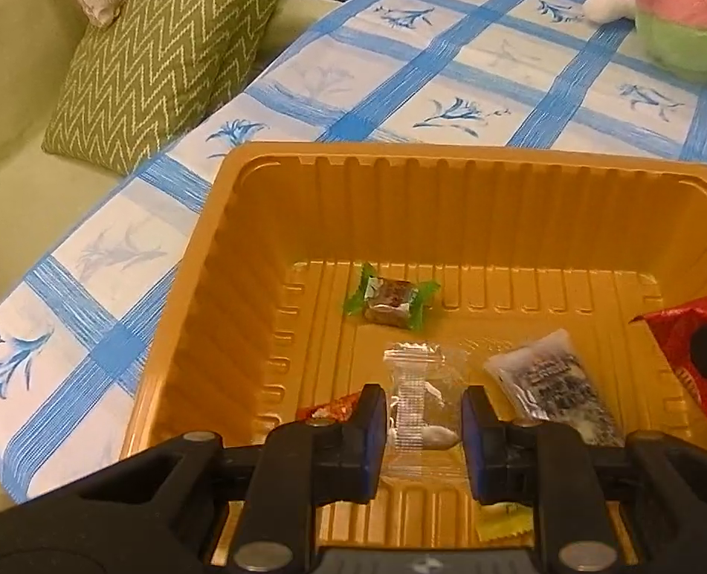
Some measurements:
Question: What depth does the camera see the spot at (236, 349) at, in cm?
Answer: ~26.2 cm

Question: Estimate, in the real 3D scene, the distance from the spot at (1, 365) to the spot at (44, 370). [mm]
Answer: ~38 mm

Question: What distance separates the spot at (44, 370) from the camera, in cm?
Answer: ~29.2 cm

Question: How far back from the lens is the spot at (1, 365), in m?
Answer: ~0.296 m

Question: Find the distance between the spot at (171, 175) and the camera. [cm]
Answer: ~38.0 cm

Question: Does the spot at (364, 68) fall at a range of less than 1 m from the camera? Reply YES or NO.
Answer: YES

